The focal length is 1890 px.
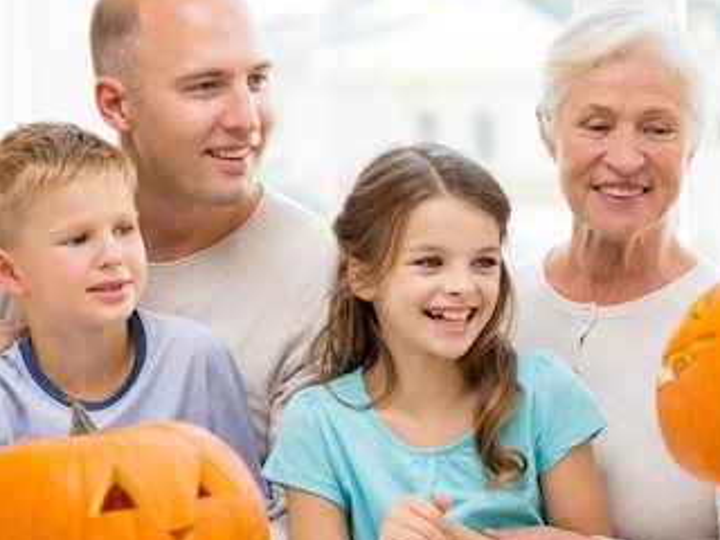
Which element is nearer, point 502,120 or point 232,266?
point 232,266

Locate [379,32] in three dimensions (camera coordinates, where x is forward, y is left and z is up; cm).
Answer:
(343, -3, 43)

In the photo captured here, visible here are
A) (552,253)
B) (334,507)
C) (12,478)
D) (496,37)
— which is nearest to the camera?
(12,478)

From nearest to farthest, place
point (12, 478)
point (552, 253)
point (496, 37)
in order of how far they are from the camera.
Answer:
point (12, 478)
point (552, 253)
point (496, 37)

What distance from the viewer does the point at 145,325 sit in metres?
2.45

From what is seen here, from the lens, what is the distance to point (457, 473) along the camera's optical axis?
232cm

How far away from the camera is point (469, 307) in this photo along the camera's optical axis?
2.31 m

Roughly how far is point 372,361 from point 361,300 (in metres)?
0.08

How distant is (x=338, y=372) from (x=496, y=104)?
1.07 m

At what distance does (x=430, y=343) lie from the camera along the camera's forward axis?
2.31 metres

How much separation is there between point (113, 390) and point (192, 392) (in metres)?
0.10

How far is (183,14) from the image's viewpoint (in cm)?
268

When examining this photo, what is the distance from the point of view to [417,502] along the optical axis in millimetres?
2066

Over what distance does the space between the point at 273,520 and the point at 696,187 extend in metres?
1.18

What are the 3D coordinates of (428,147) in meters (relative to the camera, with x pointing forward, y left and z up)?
(2.45, -0.09, 0.16)

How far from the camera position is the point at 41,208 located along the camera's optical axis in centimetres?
231

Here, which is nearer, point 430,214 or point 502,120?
point 430,214

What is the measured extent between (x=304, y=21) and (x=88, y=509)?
1908mm

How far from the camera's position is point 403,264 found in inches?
92.3

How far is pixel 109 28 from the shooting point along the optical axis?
2752 millimetres

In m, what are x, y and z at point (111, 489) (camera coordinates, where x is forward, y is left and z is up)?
(1.71, 0.23, -0.20)

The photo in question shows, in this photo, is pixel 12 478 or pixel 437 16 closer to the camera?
pixel 12 478

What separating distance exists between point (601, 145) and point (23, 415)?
0.83 m
